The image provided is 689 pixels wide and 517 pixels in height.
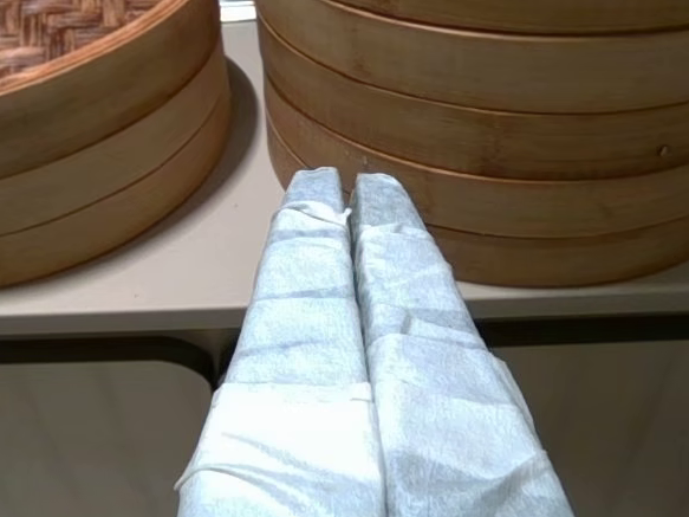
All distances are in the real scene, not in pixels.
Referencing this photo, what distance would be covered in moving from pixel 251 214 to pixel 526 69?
173 millimetres

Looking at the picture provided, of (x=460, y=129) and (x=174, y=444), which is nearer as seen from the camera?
(x=460, y=129)

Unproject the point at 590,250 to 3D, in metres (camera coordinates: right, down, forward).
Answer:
(0.109, -0.004, 0.355)

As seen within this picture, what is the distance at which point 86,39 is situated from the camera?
355 mm

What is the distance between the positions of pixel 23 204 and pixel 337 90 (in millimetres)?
156

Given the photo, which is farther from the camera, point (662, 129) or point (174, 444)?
point (174, 444)

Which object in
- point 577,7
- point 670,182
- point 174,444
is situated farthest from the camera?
point 174,444

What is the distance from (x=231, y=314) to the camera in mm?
370

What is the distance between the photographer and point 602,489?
0.486m

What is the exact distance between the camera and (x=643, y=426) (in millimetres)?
439

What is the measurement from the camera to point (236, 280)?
0.380m

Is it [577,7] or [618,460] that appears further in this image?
[618,460]

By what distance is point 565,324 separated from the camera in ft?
1.294

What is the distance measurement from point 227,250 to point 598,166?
0.182 metres

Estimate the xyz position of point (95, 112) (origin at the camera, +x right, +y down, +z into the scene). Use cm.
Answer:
(-11.5, -6.7, 34.4)

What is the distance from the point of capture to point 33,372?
15.27 inches

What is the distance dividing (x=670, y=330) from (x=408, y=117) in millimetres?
176

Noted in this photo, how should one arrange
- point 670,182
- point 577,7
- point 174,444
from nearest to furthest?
point 577,7, point 670,182, point 174,444

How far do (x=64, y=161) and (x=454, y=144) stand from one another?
178 mm

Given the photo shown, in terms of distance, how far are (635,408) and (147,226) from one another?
0.910ft

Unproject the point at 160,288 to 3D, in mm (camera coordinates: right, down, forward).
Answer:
(-92, 15, 377)

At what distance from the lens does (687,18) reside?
0.281 metres

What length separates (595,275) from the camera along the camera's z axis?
0.366 m
